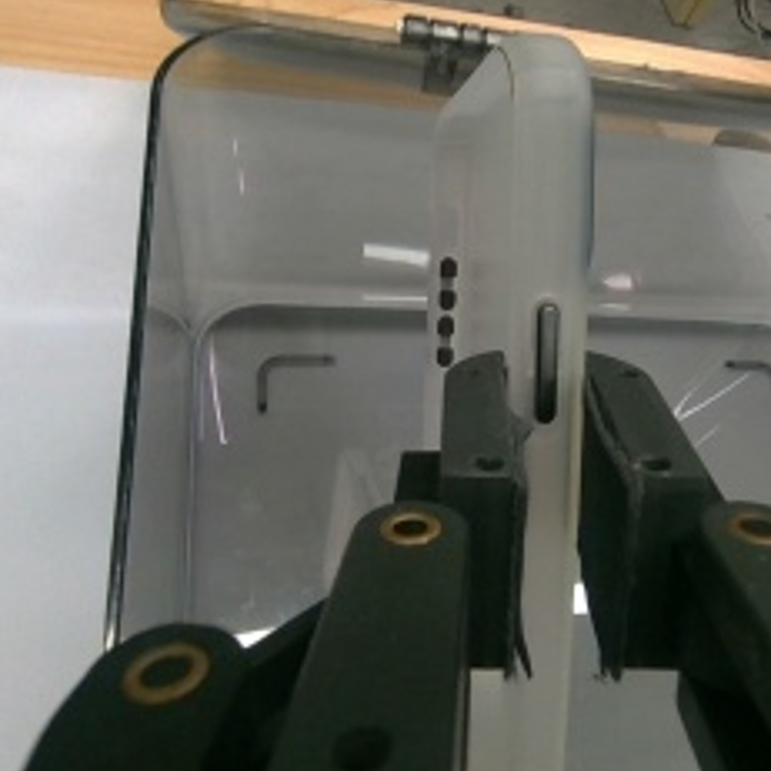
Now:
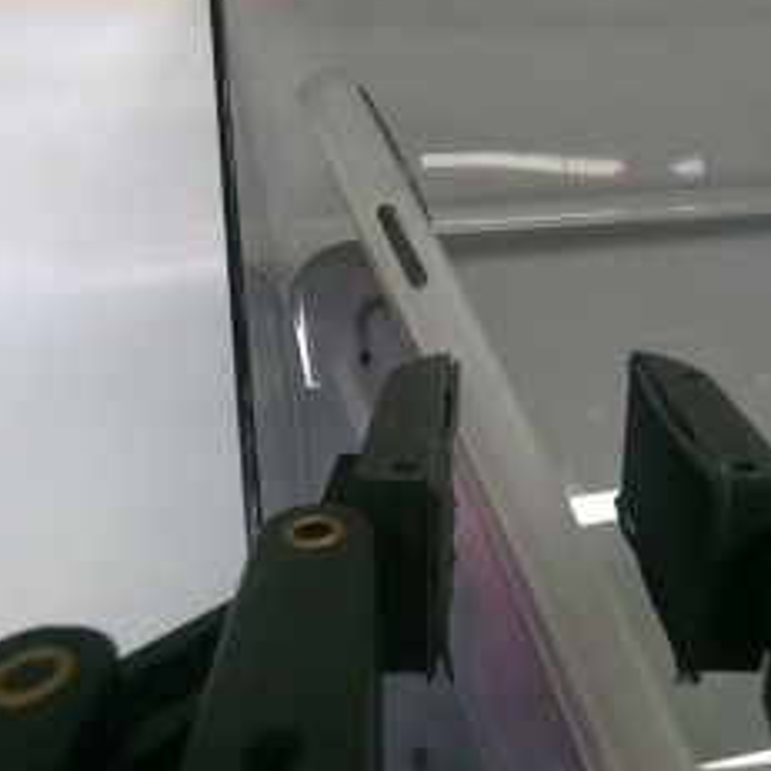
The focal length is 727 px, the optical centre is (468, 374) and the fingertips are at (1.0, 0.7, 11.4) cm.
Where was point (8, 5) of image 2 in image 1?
out of view
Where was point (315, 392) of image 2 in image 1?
[211, 434]
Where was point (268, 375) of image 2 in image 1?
[169, 415]
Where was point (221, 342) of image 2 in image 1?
[120, 379]
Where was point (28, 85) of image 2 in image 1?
out of view
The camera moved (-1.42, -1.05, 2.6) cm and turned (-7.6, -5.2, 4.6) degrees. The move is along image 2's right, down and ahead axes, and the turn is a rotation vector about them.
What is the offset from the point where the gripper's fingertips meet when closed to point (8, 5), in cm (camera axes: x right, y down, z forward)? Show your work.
Same point in image 1: out of view, so can't triangulate
Estimated depth ≈ 21.2 cm
Right of the camera ≈ -13.6 cm
Down from the camera ≈ -10.9 cm
Offset = (right, down, depth) − fingertips = (-13.6, -10.9, 21.2) − (1.0, 0.7, 11.4) = (-14.6, -11.6, 9.8) cm
If I closed now, would that point be between the fingertips? no
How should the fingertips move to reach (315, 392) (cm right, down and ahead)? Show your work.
Same point in image 1: (211, 434)
Lens distortion: small
With the camera's turn undone = (211, 434) rotated by (7.6, 5.2, -4.6) degrees = (286, 354)
Shift in y = 354 − 392 = -38 px
Pixels from centre = 354 − 374 = -20 px
Depth = (focal length × move down − pixels from centre × move ahead) / shift = (727 × (-1.05) − (-20) × 2.6) / (-38) = (-763.35 − (-52)) / (-38) = -711.35 / (-38) = 18.7 cm
Right of the camera = (x − centre x) × depth / focal length = (315 − 468) × 18.7 / 727 = -3.9 cm
Down from the camera = (y − centre y) × depth / focal length = (392 − 374) × 18.7 / 727 = 0.5 cm
Offset = (right, down, depth) − fingertips = (-3.9, 0.5, 18.7) − (1.0, 0.7, 11.4) = (-4.9, -0.2, 7.3) cm
If I closed now, would that point be between the fingertips? no
